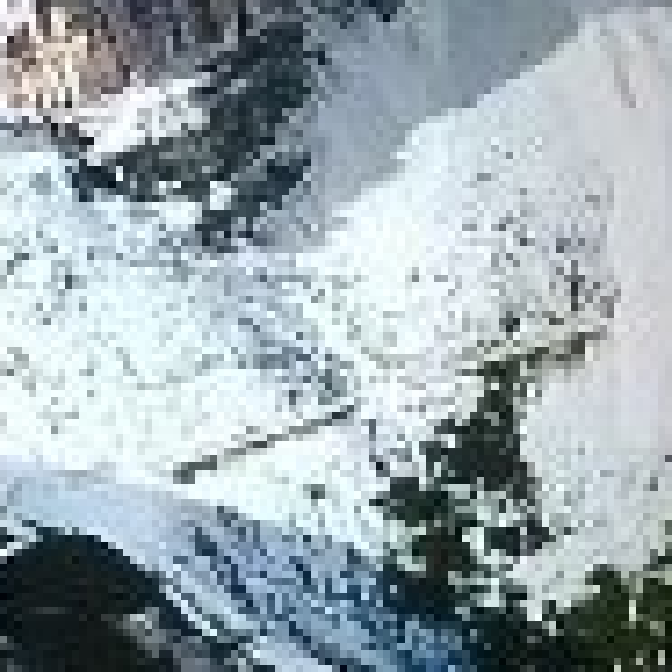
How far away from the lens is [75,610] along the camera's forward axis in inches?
17.88

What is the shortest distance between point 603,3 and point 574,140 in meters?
0.039

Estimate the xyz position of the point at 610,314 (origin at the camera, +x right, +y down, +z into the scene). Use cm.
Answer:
(7.5, -0.6, 47.6)

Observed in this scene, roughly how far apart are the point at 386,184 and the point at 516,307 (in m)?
0.049

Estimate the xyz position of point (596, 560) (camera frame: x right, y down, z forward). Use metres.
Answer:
(0.071, 0.062, 0.479)

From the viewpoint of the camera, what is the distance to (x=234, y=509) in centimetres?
46.3

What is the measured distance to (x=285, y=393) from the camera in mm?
463

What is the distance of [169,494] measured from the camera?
460 millimetres

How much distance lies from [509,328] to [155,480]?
0.103 m

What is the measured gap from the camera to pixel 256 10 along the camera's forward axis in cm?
45.7

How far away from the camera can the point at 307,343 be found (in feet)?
1.517

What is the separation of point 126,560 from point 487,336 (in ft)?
0.373

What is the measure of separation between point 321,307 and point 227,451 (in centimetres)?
4.6

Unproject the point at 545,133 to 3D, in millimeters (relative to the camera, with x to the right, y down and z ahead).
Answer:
(56, -55, 472)

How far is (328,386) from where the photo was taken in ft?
1.524

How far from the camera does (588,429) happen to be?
0.476 meters

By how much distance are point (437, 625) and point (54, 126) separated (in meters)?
0.168

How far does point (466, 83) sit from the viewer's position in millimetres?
468
